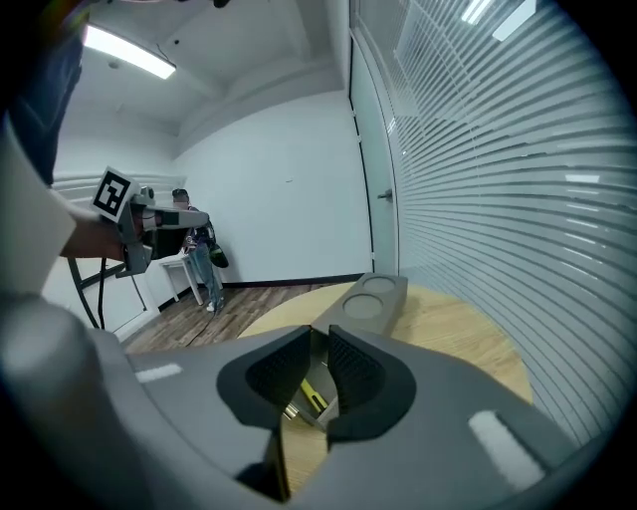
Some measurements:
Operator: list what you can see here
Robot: Gripper jaws, a round wooden table, a grey block with round recesses, a small yellow and black item, a square black-and-white marker, window blinds, a door and a person in the background.
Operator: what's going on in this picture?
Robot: A fisheye view from a gripper shows its grey and black jaws over a round wooden table in a white room, with someone standing in the background.
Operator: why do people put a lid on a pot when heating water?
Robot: It keeps the heat and steam in, so the water boils faster.
Operator: In the actual world, the point @ 372,300 is how far from point 405,145, in m? Round it.
Robot: roughly 0.7m
Operator: So how far away from us is the person @ 199,259 in this picture, in m? Round it.
Robot: roughly 1.5m
Operator: In terms of depth, which comes first from the camera: point 287,142 or the point @ 372,300?
Robot: the point @ 372,300
Operator: What's the distance to point 367,190 from the camera position, in m? Round it.
Robot: roughly 1.5m
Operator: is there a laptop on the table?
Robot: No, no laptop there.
